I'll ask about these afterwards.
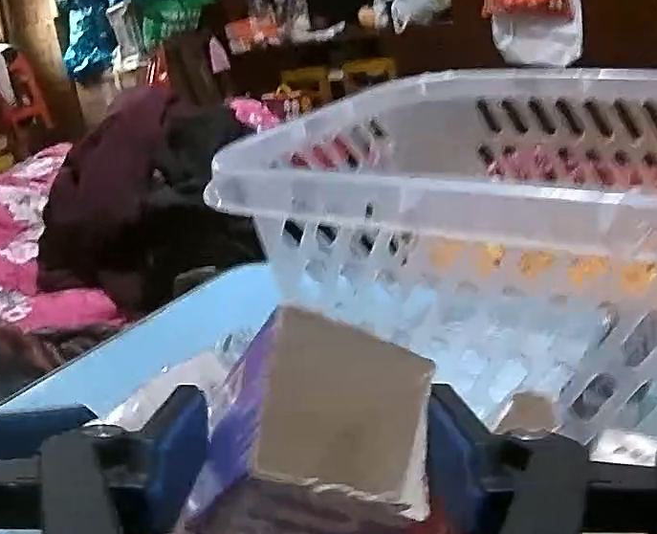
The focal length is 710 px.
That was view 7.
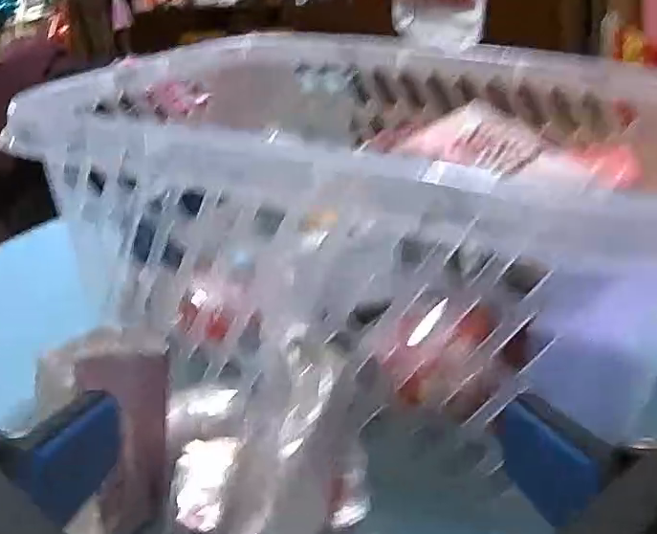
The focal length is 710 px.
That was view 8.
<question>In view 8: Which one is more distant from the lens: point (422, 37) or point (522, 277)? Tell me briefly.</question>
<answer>It would be point (422, 37).</answer>
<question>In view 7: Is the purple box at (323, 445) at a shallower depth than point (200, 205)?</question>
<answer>yes</answer>
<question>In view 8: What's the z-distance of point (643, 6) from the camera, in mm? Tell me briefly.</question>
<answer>That's 2328 mm.</answer>
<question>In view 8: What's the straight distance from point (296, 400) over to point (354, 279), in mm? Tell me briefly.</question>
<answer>About 39 mm, straight-line.</answer>
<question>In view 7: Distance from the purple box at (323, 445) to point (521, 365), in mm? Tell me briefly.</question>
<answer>I get 129 mm.</answer>
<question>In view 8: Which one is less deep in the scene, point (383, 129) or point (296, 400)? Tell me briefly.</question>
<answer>Point (296, 400) is closest.</answer>
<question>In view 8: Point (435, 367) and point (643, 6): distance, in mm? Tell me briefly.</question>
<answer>I'd say 2594 mm.</answer>
